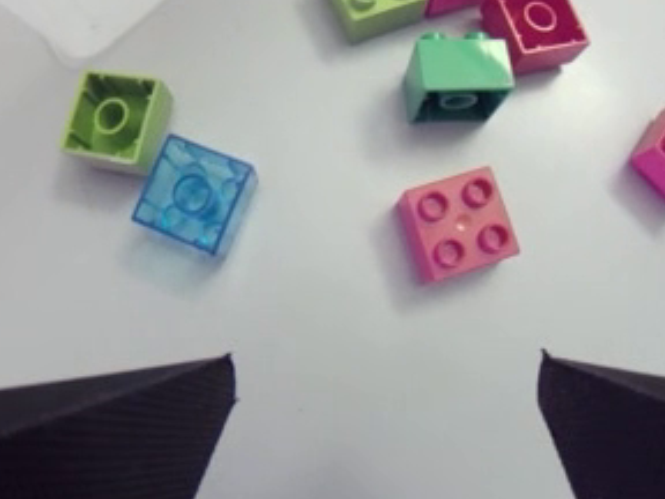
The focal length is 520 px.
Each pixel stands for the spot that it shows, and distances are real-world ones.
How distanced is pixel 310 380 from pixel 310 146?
0.08m

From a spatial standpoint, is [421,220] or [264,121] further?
[264,121]

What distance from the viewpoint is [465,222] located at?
167mm

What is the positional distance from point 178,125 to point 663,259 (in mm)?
202

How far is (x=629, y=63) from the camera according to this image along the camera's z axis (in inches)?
7.65

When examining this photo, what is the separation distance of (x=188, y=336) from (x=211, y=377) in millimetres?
84

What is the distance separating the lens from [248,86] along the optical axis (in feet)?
0.63

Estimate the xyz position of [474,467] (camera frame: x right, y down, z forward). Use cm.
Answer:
(5.1, 8.1, 17.7)

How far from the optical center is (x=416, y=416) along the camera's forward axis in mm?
179

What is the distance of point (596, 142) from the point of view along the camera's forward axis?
7.49 inches

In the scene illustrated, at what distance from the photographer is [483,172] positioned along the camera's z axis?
16.9 centimetres

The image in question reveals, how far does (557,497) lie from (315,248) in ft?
0.44

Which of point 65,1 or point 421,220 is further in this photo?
point 65,1

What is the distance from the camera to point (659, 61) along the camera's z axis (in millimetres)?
195

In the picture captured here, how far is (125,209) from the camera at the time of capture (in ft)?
0.61

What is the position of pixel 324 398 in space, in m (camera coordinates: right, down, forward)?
(-0.003, 0.052, 0.179)

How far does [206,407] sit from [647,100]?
211 mm

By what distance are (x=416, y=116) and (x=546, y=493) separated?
0.15 metres

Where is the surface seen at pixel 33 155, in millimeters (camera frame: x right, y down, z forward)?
(-124, -37, 188)

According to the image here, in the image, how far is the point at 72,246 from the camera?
0.18m
